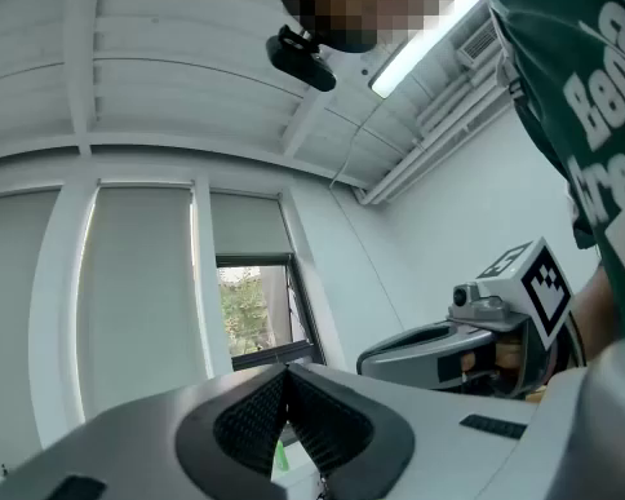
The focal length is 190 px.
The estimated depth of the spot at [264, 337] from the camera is 140.8 cm.
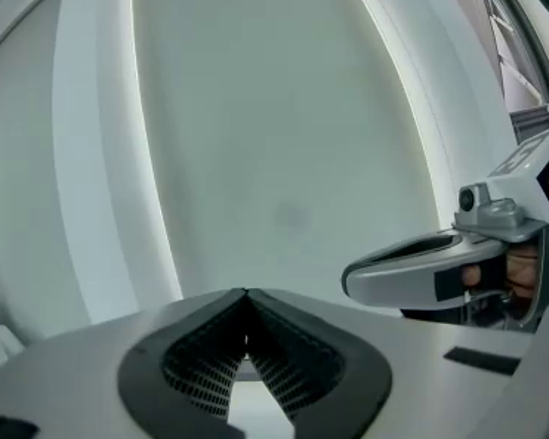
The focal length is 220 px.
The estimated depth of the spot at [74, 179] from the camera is 42.0 cm.
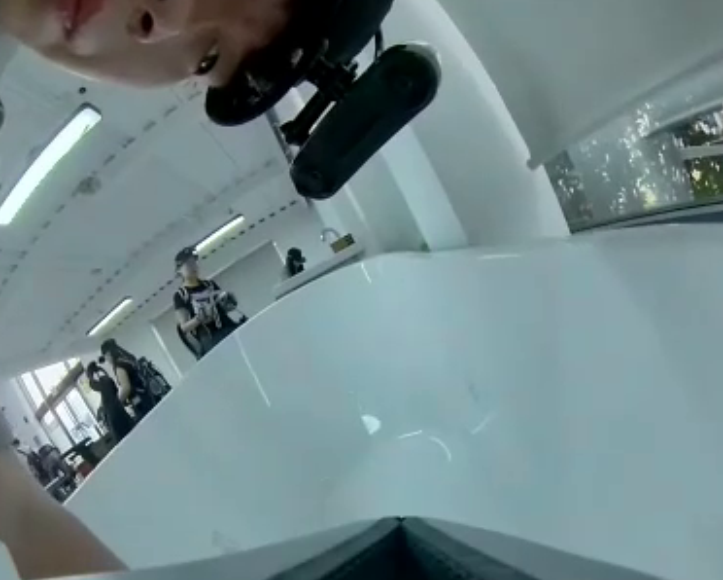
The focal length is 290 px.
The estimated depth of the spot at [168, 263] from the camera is 413.1 cm.
